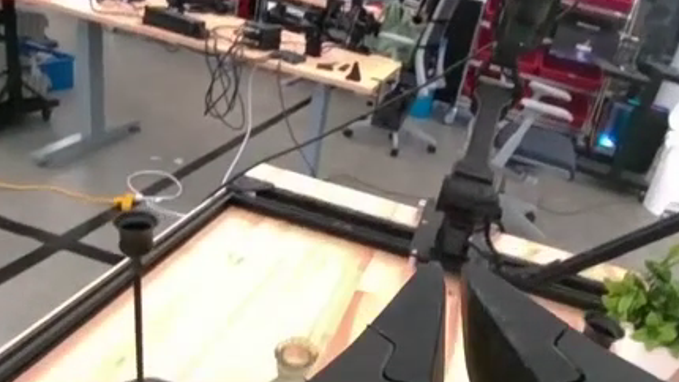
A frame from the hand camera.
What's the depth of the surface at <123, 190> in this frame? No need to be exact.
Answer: That's 2.7 m.
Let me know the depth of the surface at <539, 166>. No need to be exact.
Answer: 2.7 m.
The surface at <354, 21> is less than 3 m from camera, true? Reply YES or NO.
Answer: YES.
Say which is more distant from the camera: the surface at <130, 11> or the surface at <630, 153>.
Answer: It's the surface at <630, 153>.
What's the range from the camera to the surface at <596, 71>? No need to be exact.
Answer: Looks like 3.8 m.
